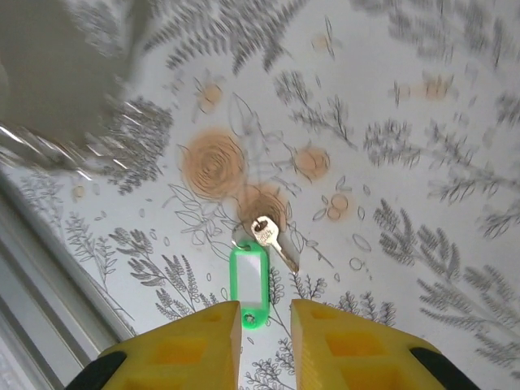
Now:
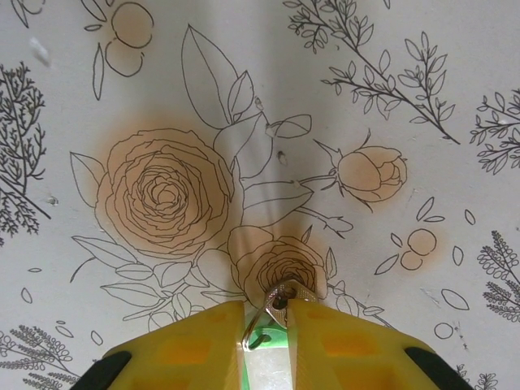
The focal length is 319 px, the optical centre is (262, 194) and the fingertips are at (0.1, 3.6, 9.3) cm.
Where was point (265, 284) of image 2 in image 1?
[253, 219]
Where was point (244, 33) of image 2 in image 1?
[256, 96]
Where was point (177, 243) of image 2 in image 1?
[214, 191]
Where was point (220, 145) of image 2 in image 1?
[240, 144]
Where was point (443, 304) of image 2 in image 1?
[354, 244]
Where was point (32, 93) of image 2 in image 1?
[169, 119]
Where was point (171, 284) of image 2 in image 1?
[207, 214]
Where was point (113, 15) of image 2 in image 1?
[205, 89]
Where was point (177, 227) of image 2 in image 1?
[215, 183]
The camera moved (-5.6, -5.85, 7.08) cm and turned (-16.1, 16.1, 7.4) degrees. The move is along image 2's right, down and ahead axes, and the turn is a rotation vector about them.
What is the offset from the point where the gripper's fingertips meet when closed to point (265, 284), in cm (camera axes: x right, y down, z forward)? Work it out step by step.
In image 1: (253, 219)
Lens distortion: small
Corrected for the turn = (253, 219) rotated by (16.1, -16.1, -7.4) degrees = (156, 134)
Shift in y = 134 - 284 = -150 px
Pixels from centre = 134 - 194 = -60 px
Depth = (focal length * move down - pixels from centre * move ahead) / shift = (319 * (-5.85) - (-60) * 7.08) / (-150) = (-1866.15 - (-424.8)) / (-150) = -1441.35 / (-150) = 9.6 cm
Right of the camera = (x - centre x) * depth / focal length = (265 - 262) * 9.6 / 319 = 0.1 cm
Down from the camera = (y - centre y) * depth / focal length = (284 - 194) * 9.6 / 319 = 2.7 cm
Offset = (right, down, depth) - fingertips = (0.1, 2.7, 9.6) - (0.1, 3.6, 9.3) = (0.0, -0.9, 0.3) cm
Between the fingers? maybe
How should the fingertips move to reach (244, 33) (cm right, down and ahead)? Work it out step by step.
In image 1: (256, 96)
Lens distortion: small
Corrected for the turn = (256, 96) rotated by (16.1, -16.1, -7.4) degrees = (133, -16)
Shift in x = 133 - 244 = -111 px
Pixels from centre = 133 - 262 = -129 px
Depth = (focal length * move right - pixels from centre * move ahead) / shift = (319 * (-5.6) - (-129) * 7.08) / (-111) = (-1786.4 - (-913.32)) / (-111) = -873.08 / (-111) = 7.9 cm
Right of the camera = (x - centre x) * depth / focal length = (244 - 262) * 7.9 / 319 = -0.4 cm
Down from the camera = (y - centre y) * depth / focal length = (33 - 194) * 7.9 / 319 = -4.0 cm
Offset = (right, down, depth) - fingertips = (-0.4, -4.0, 7.9) - (0.1, 3.6, 9.3) = (-0.5, -7.6, -1.4) cm
Between the fingers? no
